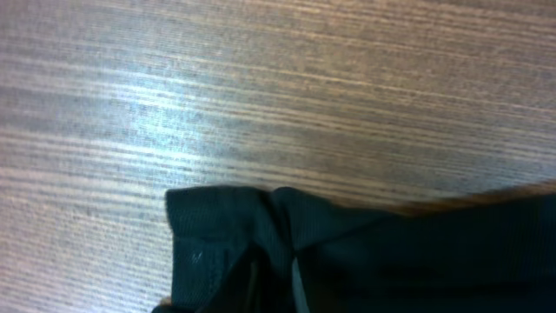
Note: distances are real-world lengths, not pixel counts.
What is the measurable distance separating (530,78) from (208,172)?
122 millimetres

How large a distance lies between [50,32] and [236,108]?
7.9cm

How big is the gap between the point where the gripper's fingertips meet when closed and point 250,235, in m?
0.012

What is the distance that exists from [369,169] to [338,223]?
0.022 m

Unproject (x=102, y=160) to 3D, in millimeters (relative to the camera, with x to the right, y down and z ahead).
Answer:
(-66, 1, 105)

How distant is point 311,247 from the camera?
9.9 cm

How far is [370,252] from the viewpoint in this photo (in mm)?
98

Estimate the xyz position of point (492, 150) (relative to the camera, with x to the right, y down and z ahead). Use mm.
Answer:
(77, -2, 101)

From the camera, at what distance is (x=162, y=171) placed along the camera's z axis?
0.341 ft

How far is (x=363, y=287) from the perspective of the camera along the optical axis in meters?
0.100

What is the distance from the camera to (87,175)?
0.343ft

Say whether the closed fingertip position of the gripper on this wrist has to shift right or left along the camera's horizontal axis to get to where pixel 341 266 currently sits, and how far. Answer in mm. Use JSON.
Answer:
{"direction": "right", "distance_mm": 23}

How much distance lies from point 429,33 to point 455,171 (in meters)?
0.052

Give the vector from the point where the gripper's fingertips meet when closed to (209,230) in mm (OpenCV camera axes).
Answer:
(-24, -8, 5)

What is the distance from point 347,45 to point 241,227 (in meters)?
0.077

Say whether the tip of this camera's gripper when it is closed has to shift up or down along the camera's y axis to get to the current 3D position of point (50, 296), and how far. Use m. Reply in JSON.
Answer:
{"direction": "down", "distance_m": 0.017}

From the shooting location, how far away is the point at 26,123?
0.349 ft

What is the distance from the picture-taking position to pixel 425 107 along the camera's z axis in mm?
102

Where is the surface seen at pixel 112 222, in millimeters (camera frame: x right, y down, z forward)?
(-62, 24, 103)

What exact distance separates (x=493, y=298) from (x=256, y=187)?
0.092m

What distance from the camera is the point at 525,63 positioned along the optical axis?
10.2 cm

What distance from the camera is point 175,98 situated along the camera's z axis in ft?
0.344
